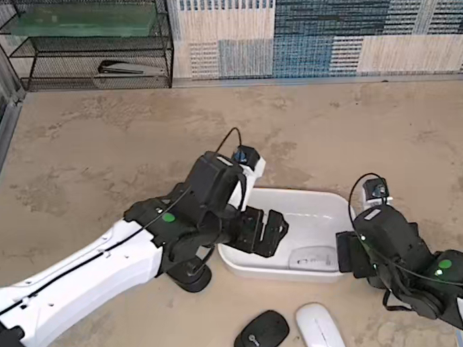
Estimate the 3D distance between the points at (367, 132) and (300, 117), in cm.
15.5
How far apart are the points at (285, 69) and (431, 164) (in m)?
0.402
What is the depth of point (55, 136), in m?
1.138
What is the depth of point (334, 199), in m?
0.949
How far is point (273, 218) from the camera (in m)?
0.740
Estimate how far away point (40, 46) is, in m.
1.168
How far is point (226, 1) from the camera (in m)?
1.103
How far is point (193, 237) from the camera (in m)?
0.606
